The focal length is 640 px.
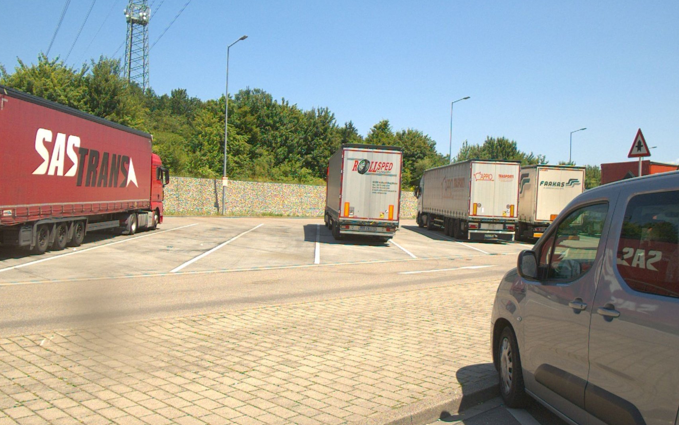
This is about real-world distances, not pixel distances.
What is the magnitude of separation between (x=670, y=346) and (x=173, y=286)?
10.6 metres

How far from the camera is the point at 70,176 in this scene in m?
19.0

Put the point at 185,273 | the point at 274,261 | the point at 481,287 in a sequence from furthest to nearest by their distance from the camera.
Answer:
the point at 274,261
the point at 185,273
the point at 481,287

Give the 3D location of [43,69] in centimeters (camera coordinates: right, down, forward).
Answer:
(-1983, -908, 4259)

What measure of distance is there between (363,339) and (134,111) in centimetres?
4378

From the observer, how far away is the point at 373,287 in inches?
503

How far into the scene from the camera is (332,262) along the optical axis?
19.6 m

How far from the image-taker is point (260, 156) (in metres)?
58.4

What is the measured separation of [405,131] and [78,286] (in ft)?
209

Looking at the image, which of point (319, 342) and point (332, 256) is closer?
point (319, 342)

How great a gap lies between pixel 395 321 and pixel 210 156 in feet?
146

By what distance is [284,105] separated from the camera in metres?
58.8

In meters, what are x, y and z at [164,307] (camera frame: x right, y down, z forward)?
(-2.61, 1.36, 9.54)

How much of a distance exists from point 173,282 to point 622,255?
1099 cm

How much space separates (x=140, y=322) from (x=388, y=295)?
4331 mm

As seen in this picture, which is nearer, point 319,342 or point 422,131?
point 319,342

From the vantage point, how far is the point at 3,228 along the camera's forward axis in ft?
50.9

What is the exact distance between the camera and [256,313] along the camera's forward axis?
841cm

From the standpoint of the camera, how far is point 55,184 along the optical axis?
707 inches

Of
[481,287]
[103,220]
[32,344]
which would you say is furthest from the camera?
[103,220]

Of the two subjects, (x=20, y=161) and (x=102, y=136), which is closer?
(x=20, y=161)

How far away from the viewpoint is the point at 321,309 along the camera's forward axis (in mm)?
8989

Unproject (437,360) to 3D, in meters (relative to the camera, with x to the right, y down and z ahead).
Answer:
(0.97, 1.40, 6.35)
